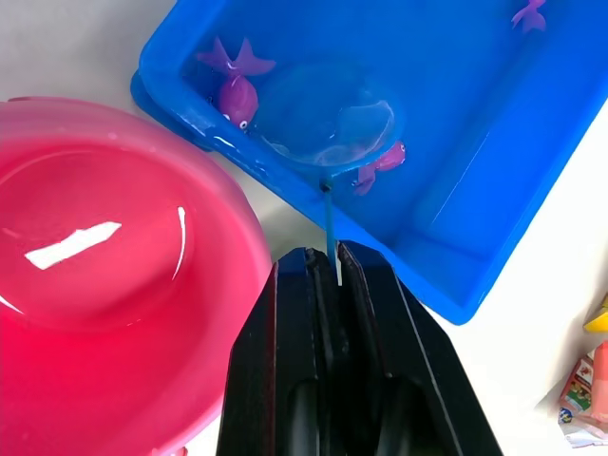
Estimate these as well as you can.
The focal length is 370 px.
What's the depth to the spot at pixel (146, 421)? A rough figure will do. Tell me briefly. 5 inches, roughly.
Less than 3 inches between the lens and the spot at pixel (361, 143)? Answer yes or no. No
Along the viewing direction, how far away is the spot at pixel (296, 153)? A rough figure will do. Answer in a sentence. The depth is 7 inches.
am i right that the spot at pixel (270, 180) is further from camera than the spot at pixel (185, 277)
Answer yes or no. No
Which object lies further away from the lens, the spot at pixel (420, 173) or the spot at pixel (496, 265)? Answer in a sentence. The spot at pixel (420, 173) is deeper.
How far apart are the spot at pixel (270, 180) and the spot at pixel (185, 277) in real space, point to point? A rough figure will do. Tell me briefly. 3 inches
